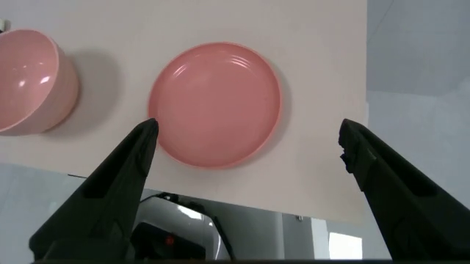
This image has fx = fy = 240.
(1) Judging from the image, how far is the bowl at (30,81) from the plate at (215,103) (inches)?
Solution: Approximately 11.1 in
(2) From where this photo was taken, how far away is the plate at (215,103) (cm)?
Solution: Approximately 32.1 cm
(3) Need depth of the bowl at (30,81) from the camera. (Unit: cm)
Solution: Approximately 35.6 cm
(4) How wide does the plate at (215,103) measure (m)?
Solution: Approximately 0.171 m
